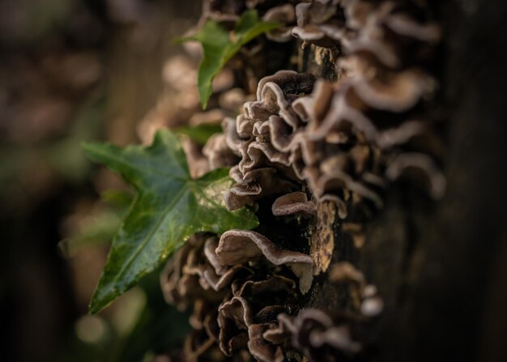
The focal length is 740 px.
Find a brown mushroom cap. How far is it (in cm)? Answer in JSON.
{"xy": [266, 249], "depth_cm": 17.8}
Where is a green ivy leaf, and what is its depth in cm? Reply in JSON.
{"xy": [159, 210], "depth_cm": 20.3}
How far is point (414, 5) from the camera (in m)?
0.151
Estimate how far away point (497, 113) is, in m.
0.143
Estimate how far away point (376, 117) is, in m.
0.151
